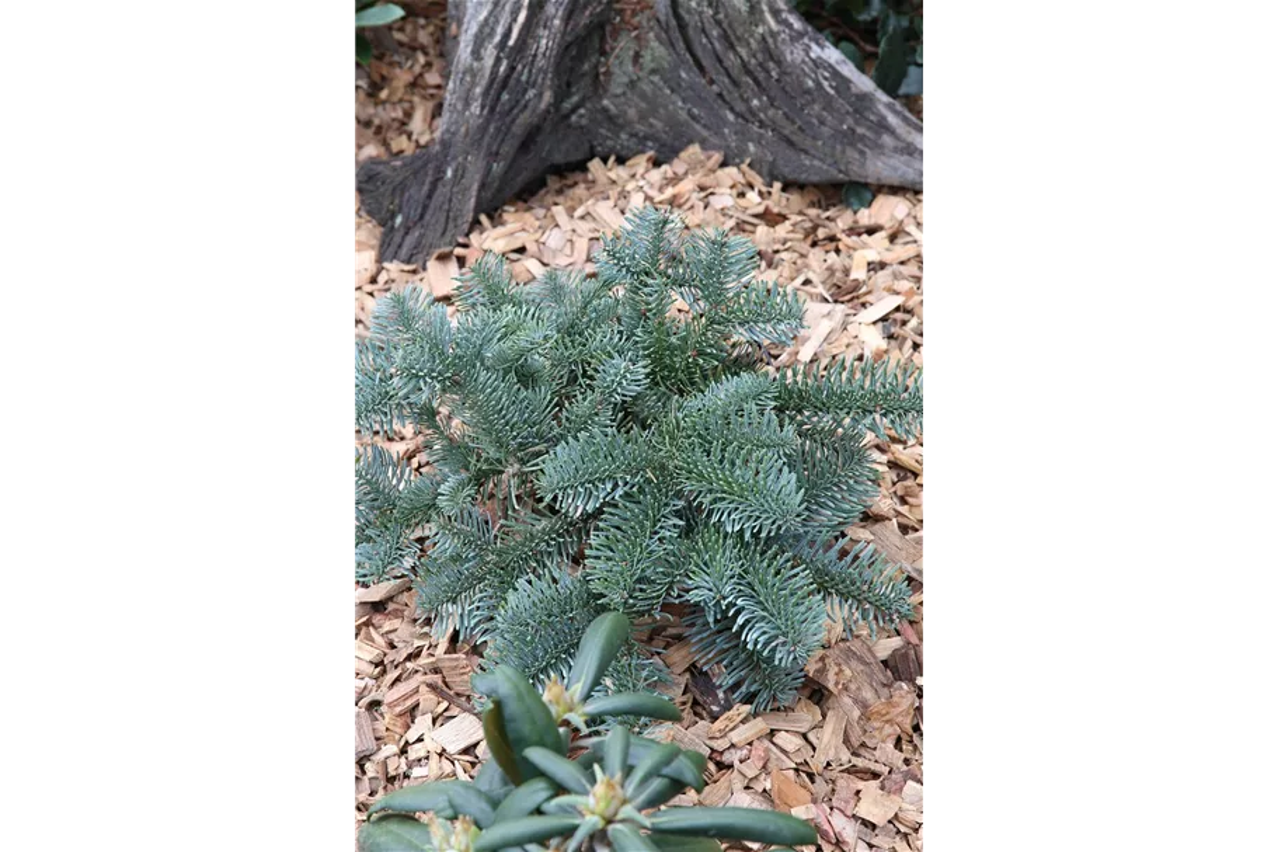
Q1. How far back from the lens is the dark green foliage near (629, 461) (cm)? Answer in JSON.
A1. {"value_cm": 98.9}

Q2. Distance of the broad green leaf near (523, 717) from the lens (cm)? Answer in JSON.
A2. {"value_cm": 75.6}

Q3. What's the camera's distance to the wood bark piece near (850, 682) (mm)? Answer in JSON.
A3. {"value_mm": 1046}

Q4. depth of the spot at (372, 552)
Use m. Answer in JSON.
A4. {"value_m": 1.039}

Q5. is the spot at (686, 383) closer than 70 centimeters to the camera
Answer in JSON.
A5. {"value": false}

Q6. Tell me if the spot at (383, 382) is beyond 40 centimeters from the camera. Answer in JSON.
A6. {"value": true}

